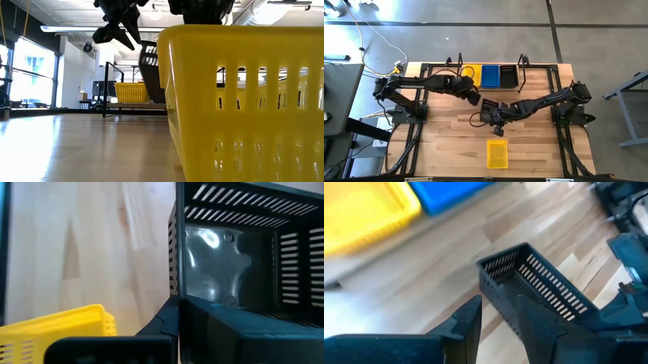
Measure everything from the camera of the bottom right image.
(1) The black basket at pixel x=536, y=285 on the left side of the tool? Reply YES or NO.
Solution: NO.
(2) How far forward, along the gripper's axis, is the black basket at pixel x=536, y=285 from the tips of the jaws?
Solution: Something like 18.5 centimeters.
